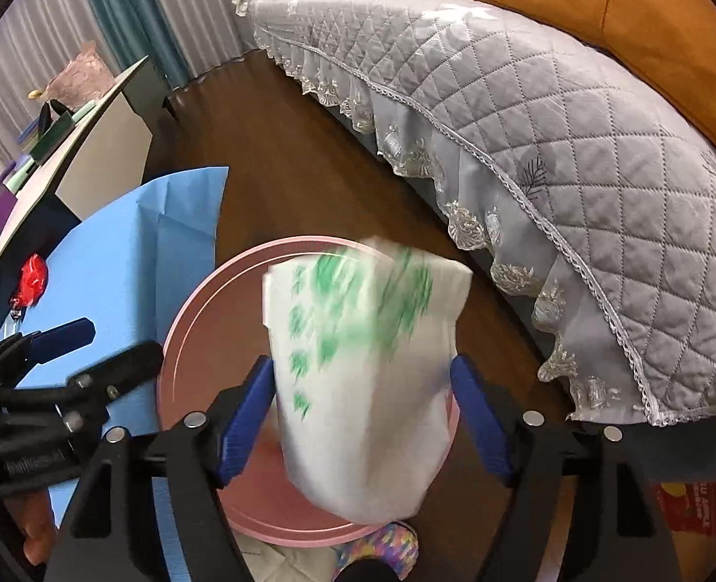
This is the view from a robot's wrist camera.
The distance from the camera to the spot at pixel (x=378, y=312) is 8.6 cm.
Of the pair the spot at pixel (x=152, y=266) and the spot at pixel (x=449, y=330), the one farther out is the spot at pixel (x=152, y=266).
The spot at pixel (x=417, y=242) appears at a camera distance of 56.8 cm.
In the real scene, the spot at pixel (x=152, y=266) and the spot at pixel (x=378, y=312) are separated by 30.2 cm, point to point.
